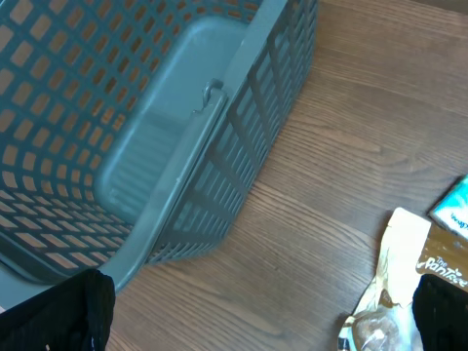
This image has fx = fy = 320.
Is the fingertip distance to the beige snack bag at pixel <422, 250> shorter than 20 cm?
no
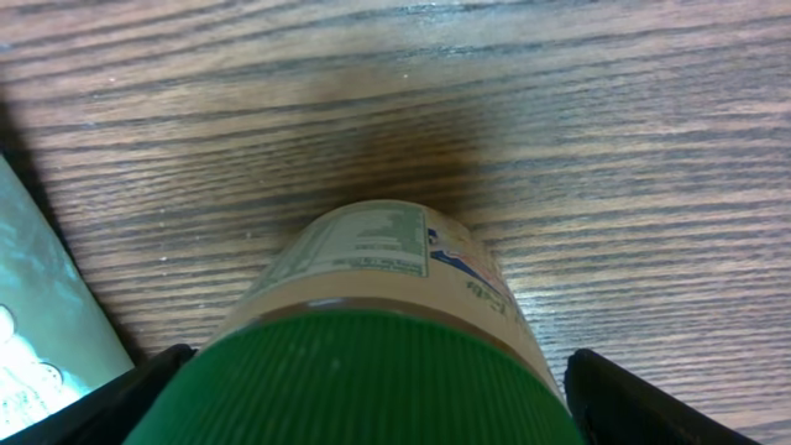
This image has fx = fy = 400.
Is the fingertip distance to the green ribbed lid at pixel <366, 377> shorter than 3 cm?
no
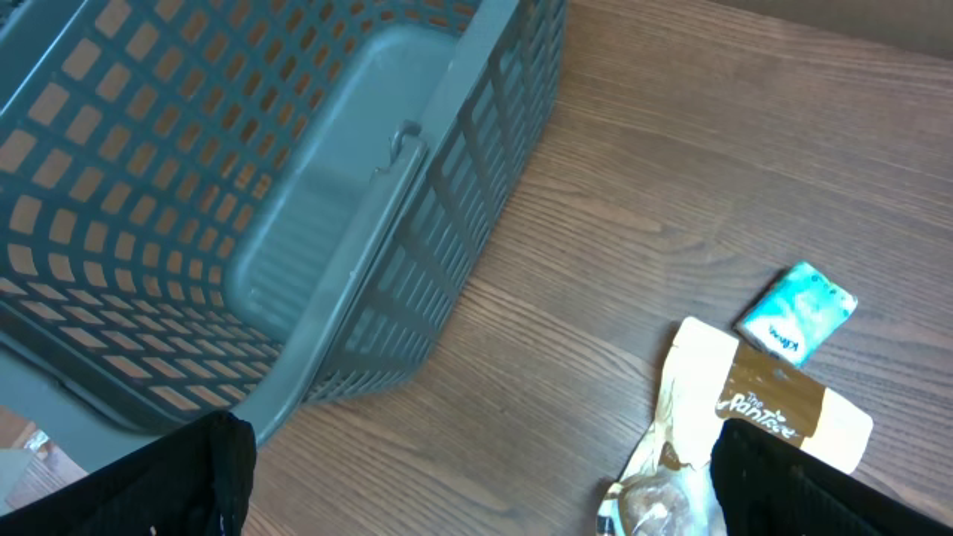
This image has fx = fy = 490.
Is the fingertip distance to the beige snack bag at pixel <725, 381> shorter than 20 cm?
no
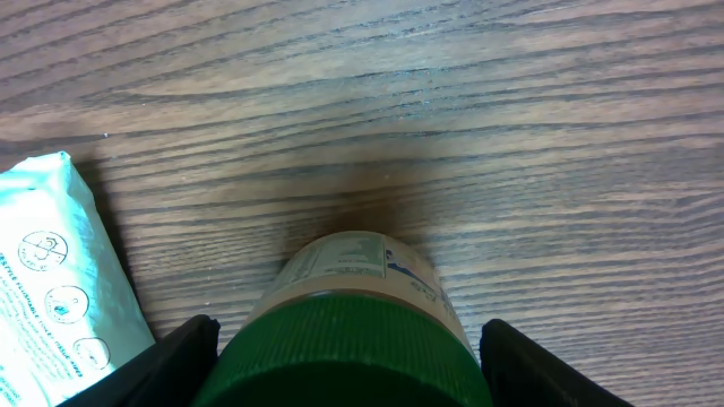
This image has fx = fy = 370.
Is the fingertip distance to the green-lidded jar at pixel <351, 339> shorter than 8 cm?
yes
